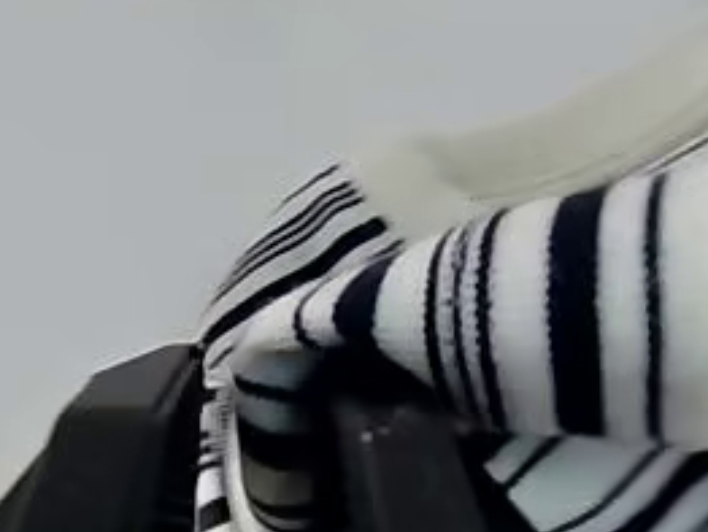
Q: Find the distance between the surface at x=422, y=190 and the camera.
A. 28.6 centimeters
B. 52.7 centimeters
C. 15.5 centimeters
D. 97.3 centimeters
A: C
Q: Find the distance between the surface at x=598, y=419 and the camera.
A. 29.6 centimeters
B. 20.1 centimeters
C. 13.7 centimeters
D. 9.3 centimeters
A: D
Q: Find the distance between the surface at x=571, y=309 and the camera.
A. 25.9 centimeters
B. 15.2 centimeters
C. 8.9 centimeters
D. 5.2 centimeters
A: C
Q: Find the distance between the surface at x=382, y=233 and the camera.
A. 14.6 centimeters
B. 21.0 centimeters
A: A
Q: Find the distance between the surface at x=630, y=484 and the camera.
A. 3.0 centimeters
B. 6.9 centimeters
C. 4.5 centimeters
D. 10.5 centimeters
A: D
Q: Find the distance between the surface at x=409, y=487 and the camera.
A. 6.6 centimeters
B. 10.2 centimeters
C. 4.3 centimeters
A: A
